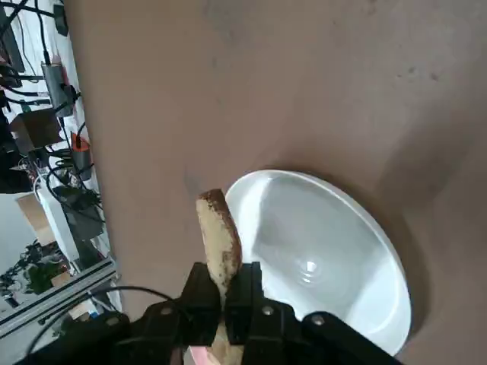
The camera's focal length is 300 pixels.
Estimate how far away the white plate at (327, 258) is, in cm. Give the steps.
True size ≈ 17.1 cm
Opposite edges: (228, 191), (410, 316)
Apparent size = √((410 − 228)² + (316 − 191)²) = 221 px
Distance from the camera = focal length × true size ÷ apparent size = 300 × 17.1 ÷ 221 = 23.2 cm
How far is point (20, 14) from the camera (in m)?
0.571
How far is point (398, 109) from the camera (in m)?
0.166
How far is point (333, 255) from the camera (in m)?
0.235
